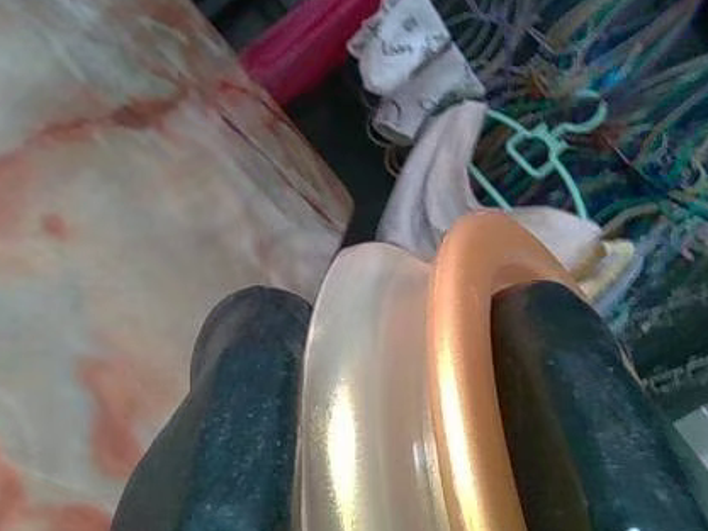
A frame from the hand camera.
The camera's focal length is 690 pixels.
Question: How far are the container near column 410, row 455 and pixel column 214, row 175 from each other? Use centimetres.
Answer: 34.7 cm

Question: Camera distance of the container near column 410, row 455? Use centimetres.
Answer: 7.1 cm

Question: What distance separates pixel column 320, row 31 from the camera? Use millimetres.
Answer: 708 mm

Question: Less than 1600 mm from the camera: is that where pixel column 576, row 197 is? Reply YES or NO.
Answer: YES

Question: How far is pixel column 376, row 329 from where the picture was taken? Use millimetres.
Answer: 83 mm

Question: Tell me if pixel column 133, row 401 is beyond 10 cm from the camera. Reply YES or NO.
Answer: YES

